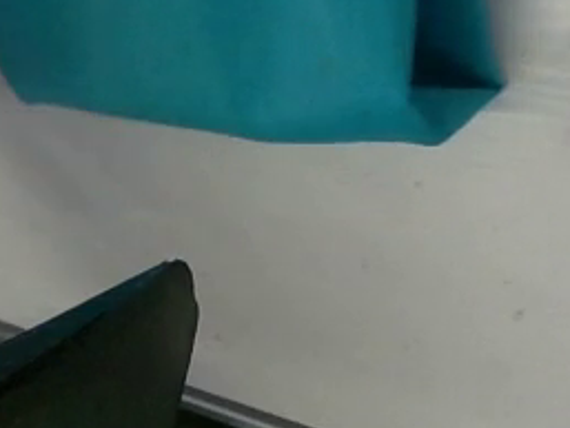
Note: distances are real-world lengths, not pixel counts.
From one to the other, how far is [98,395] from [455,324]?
20.8 cm

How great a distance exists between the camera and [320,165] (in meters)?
0.295

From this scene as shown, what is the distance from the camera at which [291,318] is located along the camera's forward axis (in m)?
0.362

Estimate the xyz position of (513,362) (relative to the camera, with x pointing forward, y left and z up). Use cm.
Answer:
(30.3, -8.1, -5.3)

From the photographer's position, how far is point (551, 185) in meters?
0.243

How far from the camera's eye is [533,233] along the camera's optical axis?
25.9cm

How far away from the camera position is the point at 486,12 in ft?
0.722

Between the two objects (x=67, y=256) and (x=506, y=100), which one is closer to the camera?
(x=506, y=100)

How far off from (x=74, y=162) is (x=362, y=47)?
181 millimetres

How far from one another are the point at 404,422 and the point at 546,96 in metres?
0.184

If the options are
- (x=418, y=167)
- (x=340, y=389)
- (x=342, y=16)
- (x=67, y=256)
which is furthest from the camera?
(x=67, y=256)

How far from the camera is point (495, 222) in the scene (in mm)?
266

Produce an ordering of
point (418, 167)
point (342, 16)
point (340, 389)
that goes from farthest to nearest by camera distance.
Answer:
point (340, 389) → point (418, 167) → point (342, 16)

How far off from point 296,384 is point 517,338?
0.426ft

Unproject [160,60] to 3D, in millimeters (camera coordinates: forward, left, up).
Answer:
(292, 39, 49)

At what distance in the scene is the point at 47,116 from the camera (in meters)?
0.369

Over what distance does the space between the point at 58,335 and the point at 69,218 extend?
11.91 inches

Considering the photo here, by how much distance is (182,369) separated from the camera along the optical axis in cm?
15.1

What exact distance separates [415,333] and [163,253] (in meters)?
0.121

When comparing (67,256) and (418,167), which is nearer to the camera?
(418,167)

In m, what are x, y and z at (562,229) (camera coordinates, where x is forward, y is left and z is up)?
(0.252, -0.082, -0.005)

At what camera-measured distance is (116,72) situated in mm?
311
